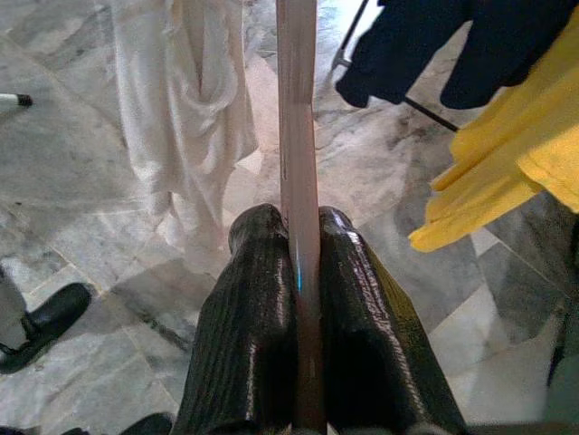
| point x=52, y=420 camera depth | 24.9 inches. |
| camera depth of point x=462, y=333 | 33.9 inches. |
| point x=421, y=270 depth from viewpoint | 35.7 inches. |
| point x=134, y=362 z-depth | 27.6 inches. |
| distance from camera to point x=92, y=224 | 31.5 inches. |
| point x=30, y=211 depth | 31.0 inches. |
